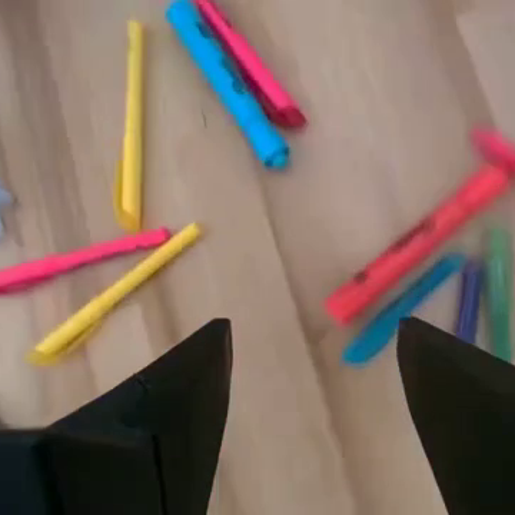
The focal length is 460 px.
Q1. For the markers at (228, 67), what's the left/right correction for the gripper (m)?
A1. Approximately 0.04 m left.

Q2. how far do I still have to push forward to be even with the markers at (228, 67)
(in m)
A2. I'd say 0.20 m.

